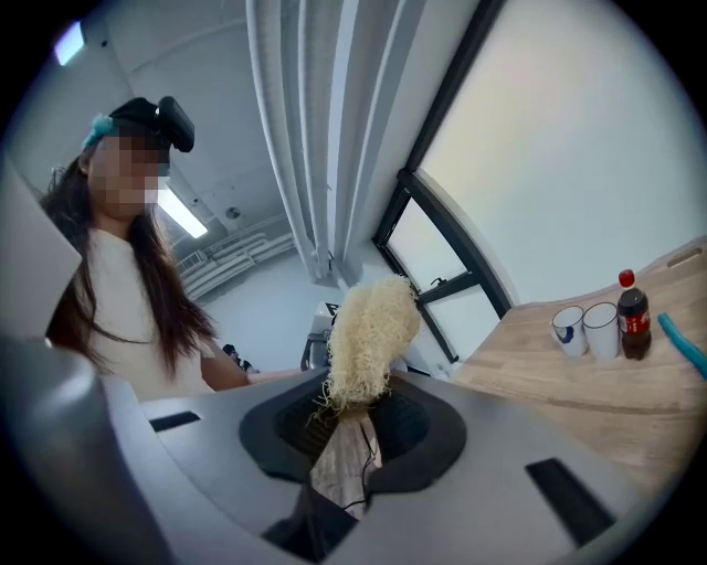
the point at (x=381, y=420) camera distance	8.4 cm.
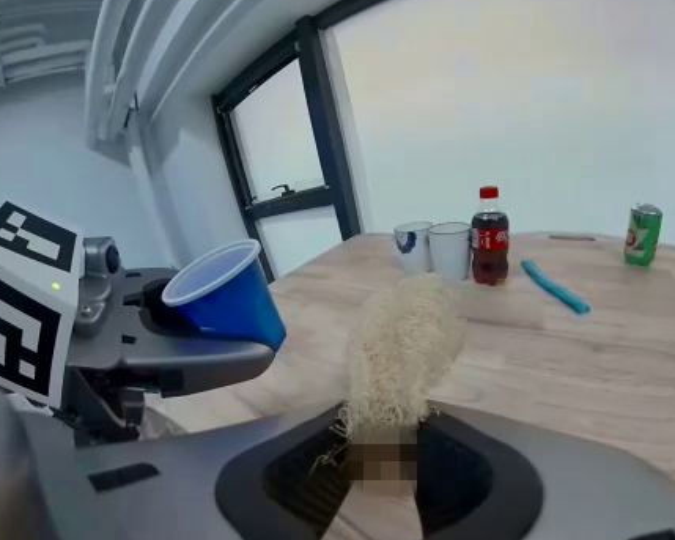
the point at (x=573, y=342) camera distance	18.2 cm.
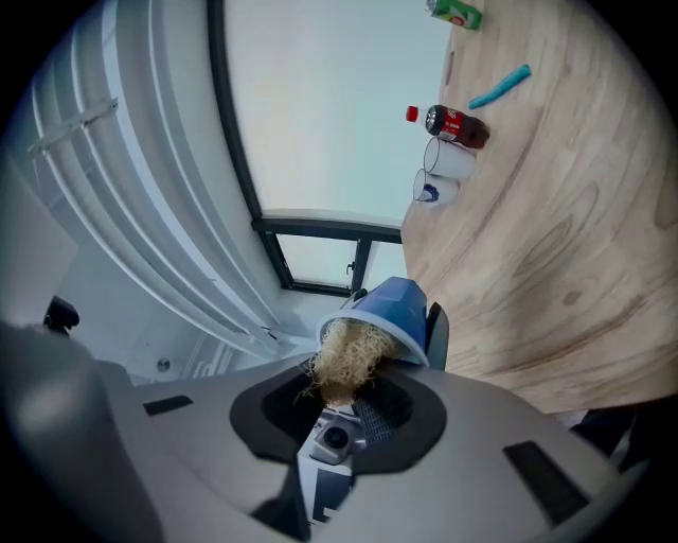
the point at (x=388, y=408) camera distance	6.7 cm.
